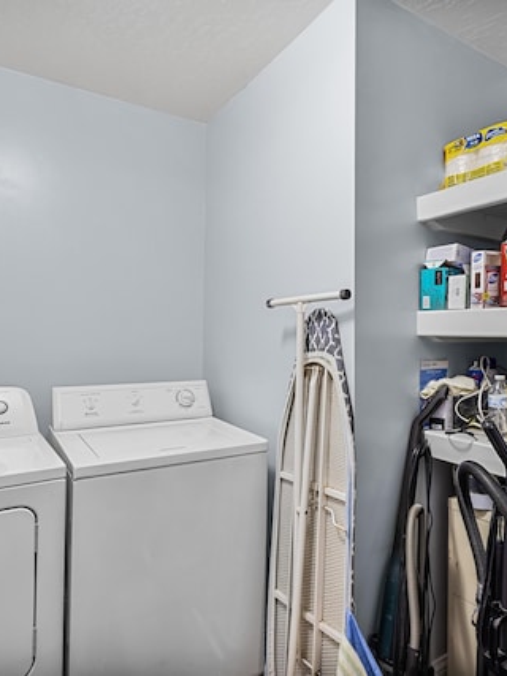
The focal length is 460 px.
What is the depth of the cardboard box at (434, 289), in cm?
158.8
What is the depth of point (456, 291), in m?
1.537
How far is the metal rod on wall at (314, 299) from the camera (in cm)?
151.6
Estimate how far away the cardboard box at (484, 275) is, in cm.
148.2
